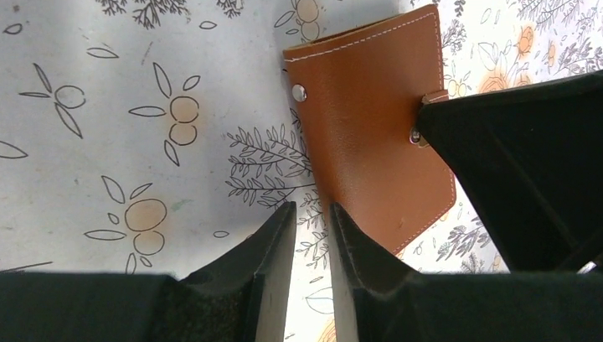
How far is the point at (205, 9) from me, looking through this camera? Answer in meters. Roughly 0.116 meters.
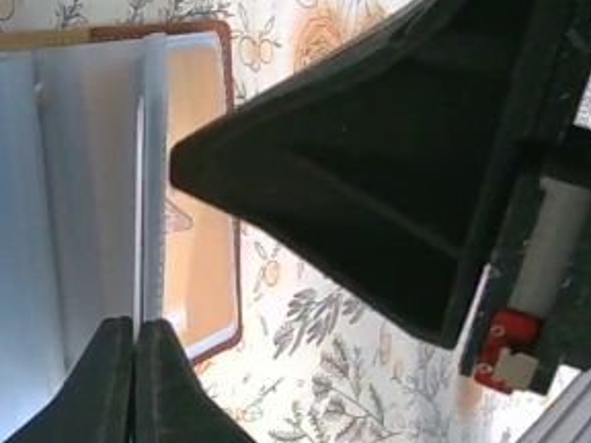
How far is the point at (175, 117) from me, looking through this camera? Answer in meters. Roughly 0.251 meters.
